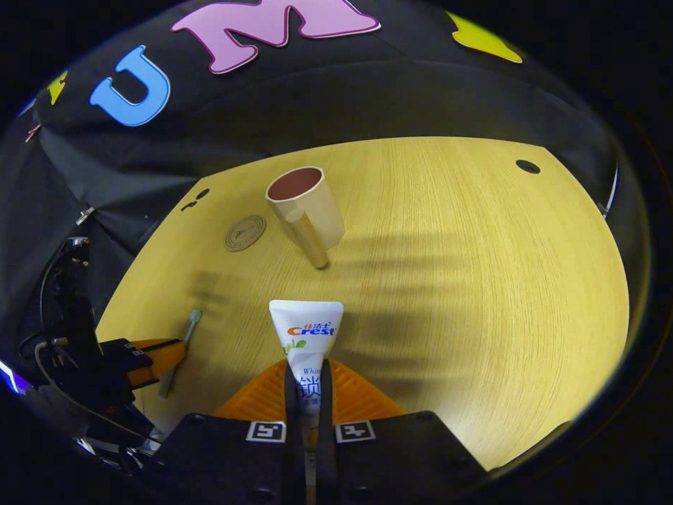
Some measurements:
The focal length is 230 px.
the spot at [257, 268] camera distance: 0.326 m
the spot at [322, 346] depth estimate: 0.136 m
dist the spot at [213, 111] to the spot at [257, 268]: 0.474 m
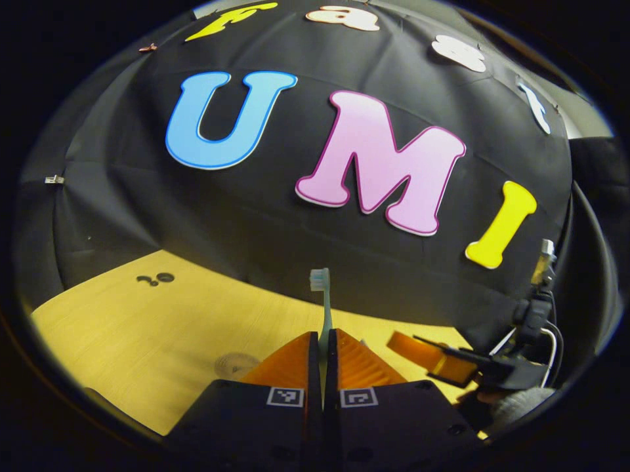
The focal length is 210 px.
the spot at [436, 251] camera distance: 0.471 m
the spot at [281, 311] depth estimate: 0.533 m
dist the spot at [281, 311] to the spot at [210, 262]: 0.288 m
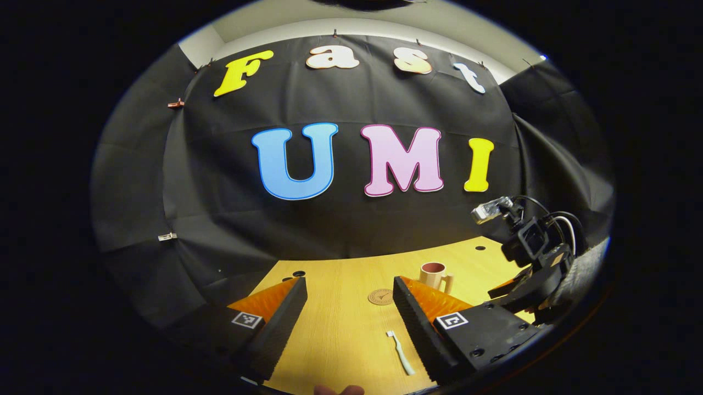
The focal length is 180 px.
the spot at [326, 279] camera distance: 0.604 m
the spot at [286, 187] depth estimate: 0.630 m
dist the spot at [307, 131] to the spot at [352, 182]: 0.281 m
